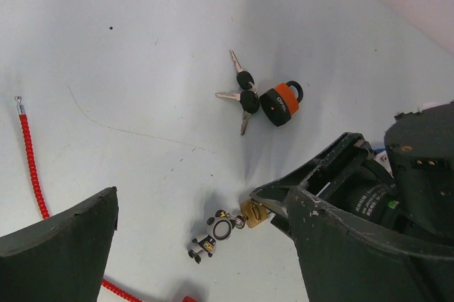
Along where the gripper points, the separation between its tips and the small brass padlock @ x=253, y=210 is 3.3 in.
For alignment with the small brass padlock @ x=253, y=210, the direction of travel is right.
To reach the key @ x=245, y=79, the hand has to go right.
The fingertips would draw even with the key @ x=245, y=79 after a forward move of 8.8 in.
